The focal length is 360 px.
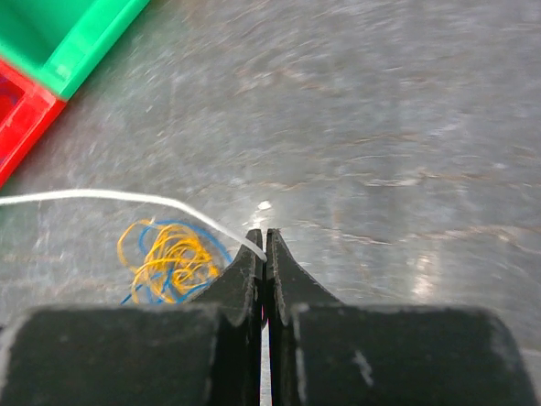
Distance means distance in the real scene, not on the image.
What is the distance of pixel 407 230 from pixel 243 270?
16.8cm

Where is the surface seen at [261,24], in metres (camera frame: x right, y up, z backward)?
(-0.007, 0.142, -0.280)

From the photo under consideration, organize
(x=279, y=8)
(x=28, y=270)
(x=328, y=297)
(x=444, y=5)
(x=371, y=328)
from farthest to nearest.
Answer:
(x=28, y=270), (x=279, y=8), (x=444, y=5), (x=328, y=297), (x=371, y=328)

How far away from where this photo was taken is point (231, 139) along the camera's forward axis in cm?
28.0

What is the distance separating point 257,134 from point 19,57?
0.636 feet

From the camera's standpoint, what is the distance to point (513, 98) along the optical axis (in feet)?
0.736

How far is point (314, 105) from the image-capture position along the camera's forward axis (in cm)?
26.2

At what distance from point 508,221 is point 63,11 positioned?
0.418m

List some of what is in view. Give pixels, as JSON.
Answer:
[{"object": "red bin", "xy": [5, 104]}, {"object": "white strand", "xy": [96, 196]}]

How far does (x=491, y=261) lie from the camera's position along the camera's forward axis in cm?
22.2

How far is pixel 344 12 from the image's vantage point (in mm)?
261

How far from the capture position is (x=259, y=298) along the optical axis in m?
0.083

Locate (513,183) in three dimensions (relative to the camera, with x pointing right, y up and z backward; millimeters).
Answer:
(151, 12, -221)

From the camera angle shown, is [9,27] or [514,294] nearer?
[514,294]

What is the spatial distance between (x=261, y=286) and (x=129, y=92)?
0.278 metres

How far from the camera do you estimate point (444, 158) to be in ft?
0.767

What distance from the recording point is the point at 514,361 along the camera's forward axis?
0.104ft

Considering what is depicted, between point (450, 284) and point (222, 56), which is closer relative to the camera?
point (450, 284)
